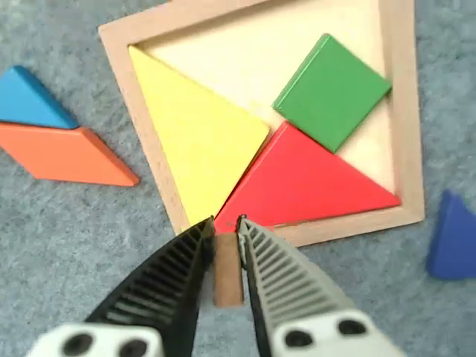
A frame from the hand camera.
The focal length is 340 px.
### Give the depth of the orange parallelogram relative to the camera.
Approximately 0.155 meters.

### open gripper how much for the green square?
Approximately 0.035 meters.

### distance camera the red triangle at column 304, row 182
Approximately 0.155 meters.

